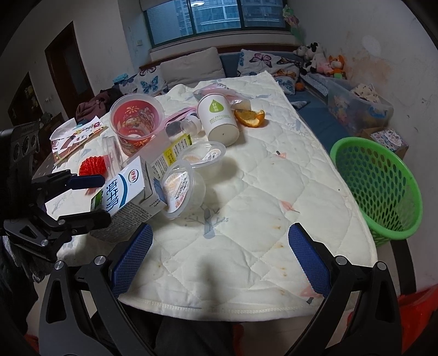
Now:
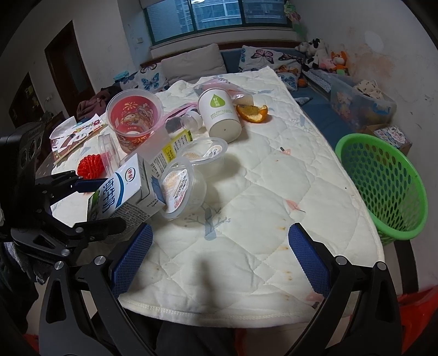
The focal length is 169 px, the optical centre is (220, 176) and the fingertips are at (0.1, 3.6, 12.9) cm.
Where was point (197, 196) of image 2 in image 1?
[197, 197]
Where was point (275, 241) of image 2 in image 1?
[270, 239]
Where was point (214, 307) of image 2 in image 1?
[214, 302]
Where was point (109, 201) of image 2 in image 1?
[113, 202]
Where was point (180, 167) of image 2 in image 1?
[181, 169]
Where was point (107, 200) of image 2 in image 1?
[111, 200]
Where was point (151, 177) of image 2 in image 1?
[153, 179]
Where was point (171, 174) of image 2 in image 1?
[172, 176]
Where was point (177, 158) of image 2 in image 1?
[178, 161]
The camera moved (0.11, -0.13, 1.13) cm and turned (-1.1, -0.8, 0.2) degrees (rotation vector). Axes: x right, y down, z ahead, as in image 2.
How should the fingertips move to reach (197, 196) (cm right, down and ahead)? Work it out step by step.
Same point in image 1: (197, 197)
Lens distortion: small
Without the rotation = (197, 197) rotated by (1.1, 0.8, -0.2) degrees = (200, 194)
Disparity in x = 200 - 197 = 3 px, too small to triangulate
Depth ≈ 17.0 cm
Right of the camera = (x - centre x) * depth / focal length = (197 - 220) * 17.0 / 169 = -2.3 cm
Down from the camera = (y - centre y) * depth / focal length = (196 - 176) * 17.0 / 169 = 2.0 cm
Offset = (right, down, depth) - fingertips = (-2.3, 2.0, 17.0) - (0.1, 3.6, 12.9) = (-2.4, -1.6, 4.1) cm
Between the fingers? no
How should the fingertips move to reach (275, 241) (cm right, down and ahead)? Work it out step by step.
Same point in image 1: (270, 239)
Lens distortion: small
Without the rotation = (270, 239) rotated by (1.1, 0.8, -0.2) degrees = (272, 235)
Disparity in y = 235 - 241 = -6 px, too small to triangulate
Depth ≈ 15.4 cm
Right of the camera ≈ 5.5 cm
Down from the camera ≈ 6.4 cm
Offset = (right, down, depth) - fingertips = (5.5, 6.4, 15.4) - (0.1, 3.6, 12.9) = (5.4, 2.8, 2.5) cm
Between the fingers? no
